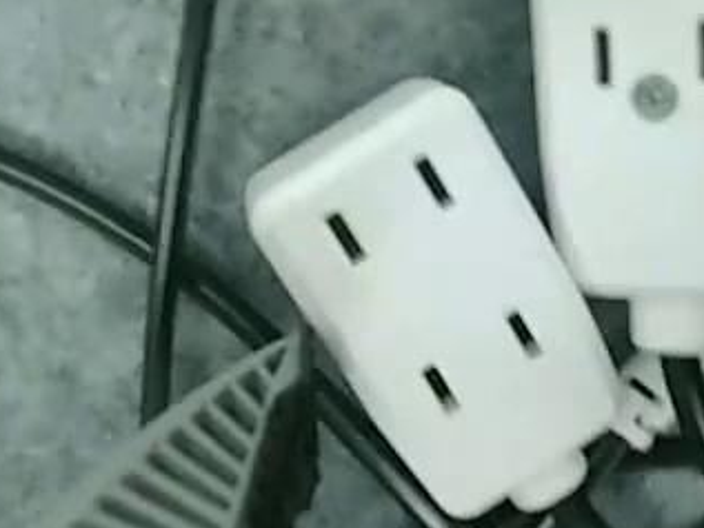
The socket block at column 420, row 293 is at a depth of 5 inches.
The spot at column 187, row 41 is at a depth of 5 inches.
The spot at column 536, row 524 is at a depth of 5 inches.
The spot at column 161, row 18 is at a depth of 5 inches.
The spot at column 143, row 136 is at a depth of 5 inches.
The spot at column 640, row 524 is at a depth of 6 inches.
